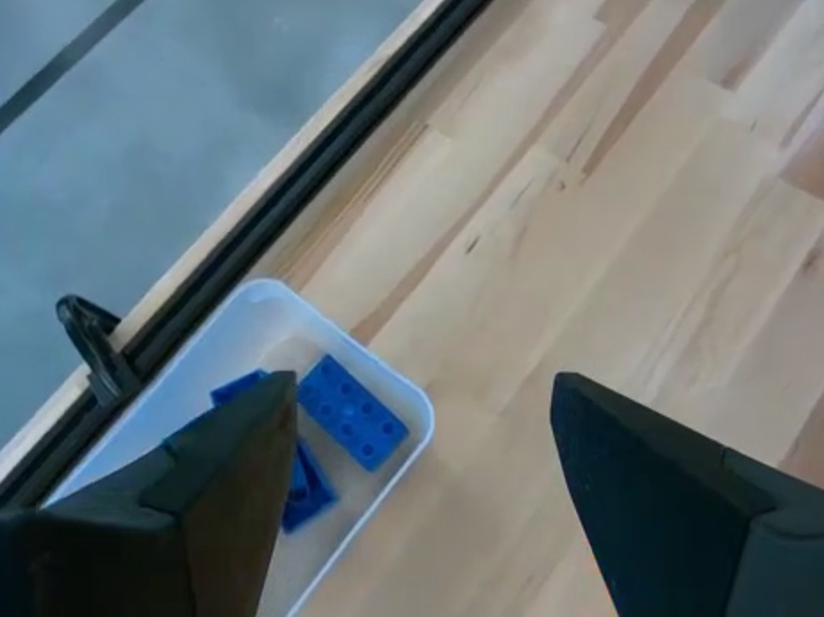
**If the blue block at 352,414 and the black clamp at 86,320 traded places in a tray, with the blue block at 352,414 moving to where the black clamp at 86,320 is, which way in the image would the blue block at 352,414 move, left or right?**
Left

**If the photo were rotated 90 degrees clockwise, would the blue block at 352,414 appear above or below the black clamp at 86,320?**
Below

